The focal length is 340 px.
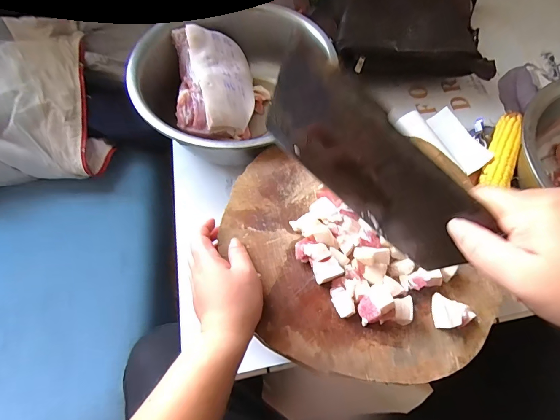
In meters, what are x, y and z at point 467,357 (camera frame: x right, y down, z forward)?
(0.181, 0.142, 0.316)

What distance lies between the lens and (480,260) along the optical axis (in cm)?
19.2

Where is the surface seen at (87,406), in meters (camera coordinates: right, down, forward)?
(-0.305, 0.313, 0.551)

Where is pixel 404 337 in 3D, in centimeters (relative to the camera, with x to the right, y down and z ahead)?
(12.2, 12.5, 32.4)

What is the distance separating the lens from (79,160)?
0.63m

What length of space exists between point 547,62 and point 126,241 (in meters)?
0.88

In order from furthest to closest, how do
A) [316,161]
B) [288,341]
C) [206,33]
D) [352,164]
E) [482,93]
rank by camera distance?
[482,93] > [206,33] > [288,341] > [316,161] > [352,164]

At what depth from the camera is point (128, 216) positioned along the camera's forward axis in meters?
0.67

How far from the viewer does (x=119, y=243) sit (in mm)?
654

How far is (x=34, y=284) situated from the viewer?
0.62 m

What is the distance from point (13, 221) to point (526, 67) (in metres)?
1.01

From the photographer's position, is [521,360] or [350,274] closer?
[350,274]

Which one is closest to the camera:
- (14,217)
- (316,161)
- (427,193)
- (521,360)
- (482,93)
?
(427,193)

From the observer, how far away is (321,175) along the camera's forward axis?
11.72 inches

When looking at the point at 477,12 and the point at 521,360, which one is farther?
the point at 477,12

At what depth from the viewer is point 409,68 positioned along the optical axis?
541 mm

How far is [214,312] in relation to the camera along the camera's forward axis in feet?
1.00

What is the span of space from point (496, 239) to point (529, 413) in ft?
1.02

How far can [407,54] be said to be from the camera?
52.1cm

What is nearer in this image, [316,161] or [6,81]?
[316,161]

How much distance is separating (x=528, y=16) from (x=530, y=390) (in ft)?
2.36

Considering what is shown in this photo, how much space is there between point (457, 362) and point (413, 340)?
1.75 inches

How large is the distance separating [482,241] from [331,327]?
0.18 meters
